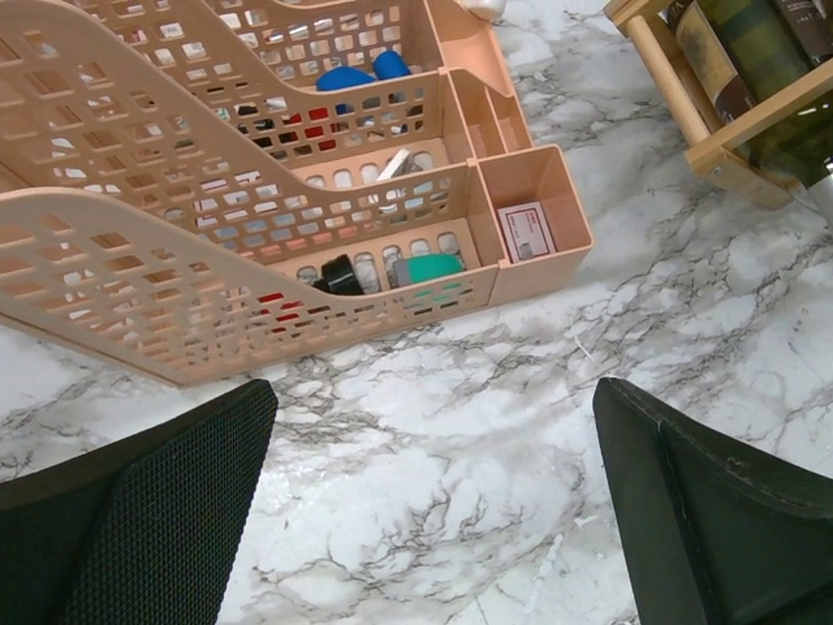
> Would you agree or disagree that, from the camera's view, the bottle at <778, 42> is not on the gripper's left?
Agree.
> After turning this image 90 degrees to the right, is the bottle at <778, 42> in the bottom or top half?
Bottom.
